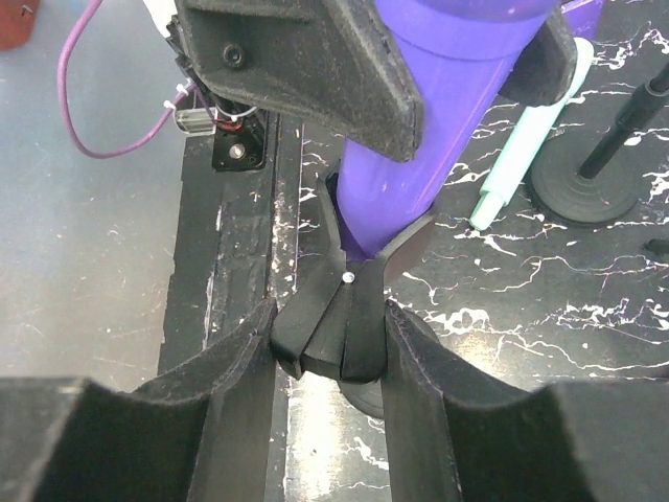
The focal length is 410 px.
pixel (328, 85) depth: 9.3 centimeters
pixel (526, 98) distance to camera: 10.3 centimeters
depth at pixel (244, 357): 9.1 centimeters
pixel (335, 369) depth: 11.9 centimeters
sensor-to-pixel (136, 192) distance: 53.3 centimeters
